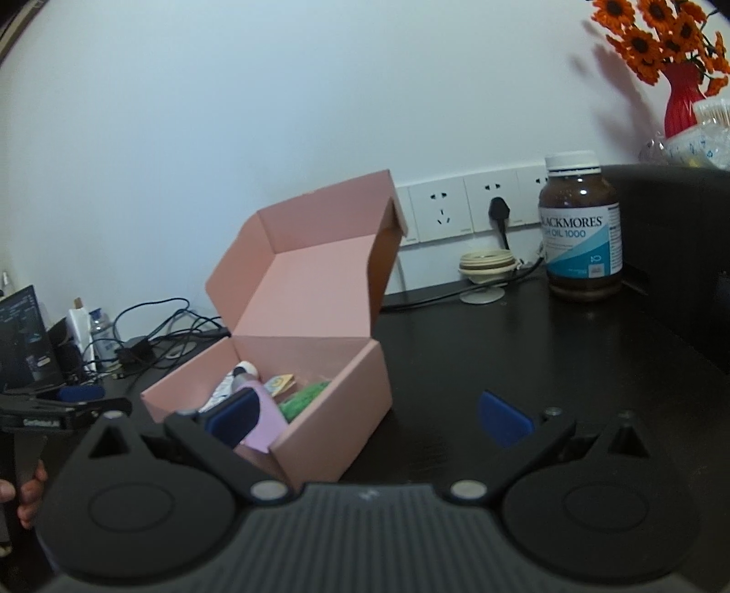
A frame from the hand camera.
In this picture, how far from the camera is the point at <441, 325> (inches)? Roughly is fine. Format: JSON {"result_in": 15}
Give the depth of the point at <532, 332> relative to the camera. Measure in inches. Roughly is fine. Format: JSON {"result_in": 12}
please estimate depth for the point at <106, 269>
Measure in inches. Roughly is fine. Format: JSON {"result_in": 24}
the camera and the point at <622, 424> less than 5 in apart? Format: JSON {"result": true}
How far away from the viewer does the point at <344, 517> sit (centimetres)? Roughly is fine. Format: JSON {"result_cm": 5}
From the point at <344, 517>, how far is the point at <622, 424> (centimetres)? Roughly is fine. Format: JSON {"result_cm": 7}
